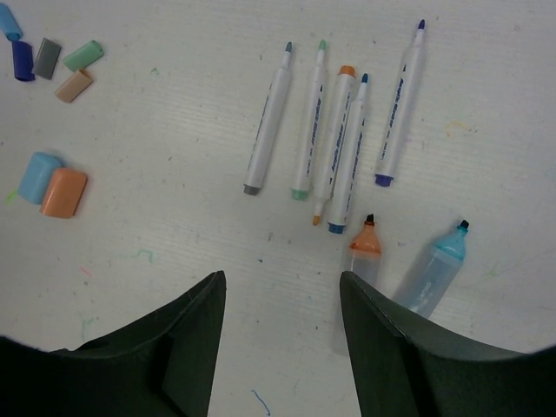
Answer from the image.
Can you estimate how long the light blue cap at (43,164) is in cm?
Answer: 4.2
will need to grip the light blue cap at (43,164), how wide is it
[cm]
Answer: 2.2
